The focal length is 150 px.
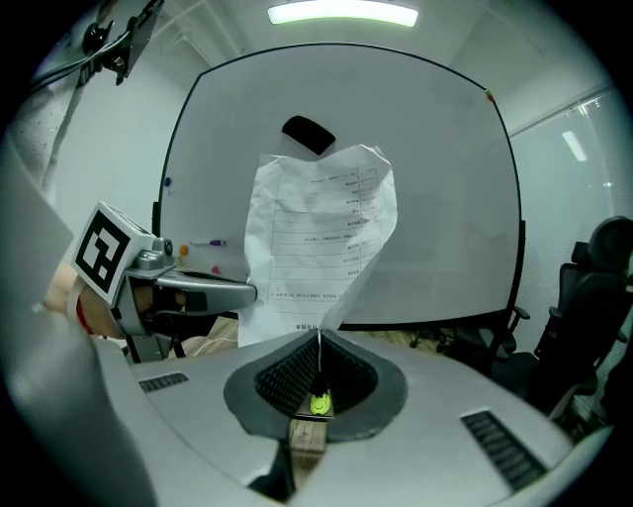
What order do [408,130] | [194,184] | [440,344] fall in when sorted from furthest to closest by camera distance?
[440,344] → [194,184] → [408,130]

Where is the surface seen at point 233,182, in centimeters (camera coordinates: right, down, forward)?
(-20.0, -16.7, 30.2)

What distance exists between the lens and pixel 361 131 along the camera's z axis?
27.4 centimetres

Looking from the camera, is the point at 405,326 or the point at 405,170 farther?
the point at 405,326

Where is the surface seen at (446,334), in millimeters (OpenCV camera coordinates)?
(1566, 989, 1379)

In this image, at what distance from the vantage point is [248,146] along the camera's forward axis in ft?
0.950

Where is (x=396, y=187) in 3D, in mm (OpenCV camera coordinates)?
(164, -143, 285)

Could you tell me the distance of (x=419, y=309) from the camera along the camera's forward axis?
31.6 centimetres

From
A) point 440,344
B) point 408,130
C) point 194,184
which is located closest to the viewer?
point 408,130

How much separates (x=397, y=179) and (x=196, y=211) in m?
0.494

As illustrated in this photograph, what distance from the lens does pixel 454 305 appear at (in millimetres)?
307

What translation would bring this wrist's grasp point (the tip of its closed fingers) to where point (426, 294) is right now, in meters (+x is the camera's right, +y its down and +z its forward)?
(0.265, 0.044, 0.202)

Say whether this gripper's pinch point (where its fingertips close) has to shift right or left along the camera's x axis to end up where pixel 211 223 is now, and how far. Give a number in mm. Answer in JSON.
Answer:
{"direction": "left", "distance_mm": 261}

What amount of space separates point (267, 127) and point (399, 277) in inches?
18.34

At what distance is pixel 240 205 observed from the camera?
308mm

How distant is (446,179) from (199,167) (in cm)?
63.3

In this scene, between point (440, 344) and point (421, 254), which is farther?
point (440, 344)

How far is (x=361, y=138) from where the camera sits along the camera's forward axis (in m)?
0.277

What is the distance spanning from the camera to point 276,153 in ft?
0.950

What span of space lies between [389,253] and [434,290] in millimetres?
159

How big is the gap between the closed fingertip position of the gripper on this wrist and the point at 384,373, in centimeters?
6.9

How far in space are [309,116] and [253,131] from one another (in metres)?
0.138

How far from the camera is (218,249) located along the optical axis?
326 mm

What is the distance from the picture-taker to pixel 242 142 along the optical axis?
289 mm

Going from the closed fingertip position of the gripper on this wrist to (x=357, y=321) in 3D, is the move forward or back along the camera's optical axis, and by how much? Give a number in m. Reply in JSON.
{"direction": "forward", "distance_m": 0.222}

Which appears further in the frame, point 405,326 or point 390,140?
point 405,326

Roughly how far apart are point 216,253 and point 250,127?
328 millimetres
